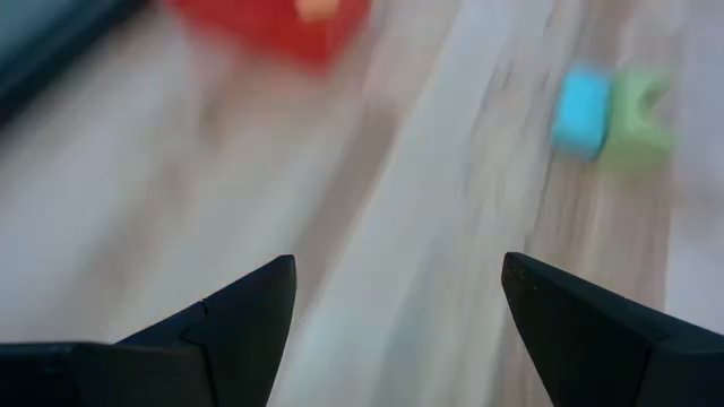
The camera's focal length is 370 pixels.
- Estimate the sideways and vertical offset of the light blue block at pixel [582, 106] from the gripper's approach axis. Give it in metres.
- right: 0.129 m and up: 0.036 m
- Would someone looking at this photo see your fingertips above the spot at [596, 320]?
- yes
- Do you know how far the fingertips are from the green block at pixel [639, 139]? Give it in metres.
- approximately 0.196 m
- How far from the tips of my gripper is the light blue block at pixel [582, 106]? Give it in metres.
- approximately 0.200 m
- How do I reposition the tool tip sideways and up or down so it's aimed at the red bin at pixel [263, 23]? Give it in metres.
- left: 0.080 m and up: 0.089 m
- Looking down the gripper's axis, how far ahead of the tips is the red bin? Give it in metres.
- approximately 0.177 m
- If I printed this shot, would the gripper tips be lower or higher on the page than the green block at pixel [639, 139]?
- lower
